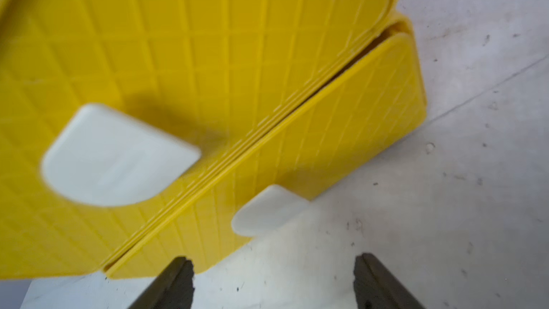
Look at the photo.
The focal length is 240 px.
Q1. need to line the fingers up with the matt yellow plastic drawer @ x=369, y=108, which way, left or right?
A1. right

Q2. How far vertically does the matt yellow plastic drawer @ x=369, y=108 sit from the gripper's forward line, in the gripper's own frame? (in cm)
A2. up by 5.1cm

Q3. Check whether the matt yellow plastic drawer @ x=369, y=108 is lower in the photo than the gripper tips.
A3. no

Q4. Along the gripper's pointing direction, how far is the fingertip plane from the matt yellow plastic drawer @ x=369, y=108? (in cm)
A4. 3.2cm

